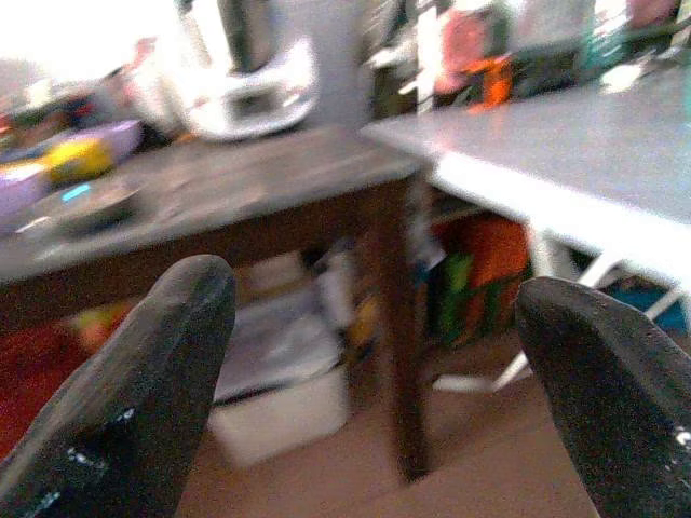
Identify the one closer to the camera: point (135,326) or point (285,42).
Of point (135,326) and point (285,42), the shallower in depth is point (135,326).
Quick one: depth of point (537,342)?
Looking through the camera, point (537,342) is about 9cm away.
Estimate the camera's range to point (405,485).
Point (405,485) appears at a camera distance of 94cm.
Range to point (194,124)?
From the viewpoint of this photo, point (194,124) is 86cm away.
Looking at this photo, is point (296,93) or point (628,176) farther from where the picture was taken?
Ranking point (296,93) and point (628,176) by depth, the farther comes out as point (296,93).
